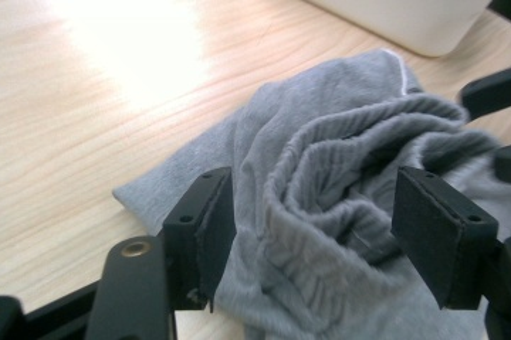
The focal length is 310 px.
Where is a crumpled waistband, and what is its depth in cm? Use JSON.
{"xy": [337, 163], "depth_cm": 14.0}
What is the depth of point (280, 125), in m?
0.172
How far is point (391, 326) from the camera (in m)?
0.155
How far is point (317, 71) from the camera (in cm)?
19.4
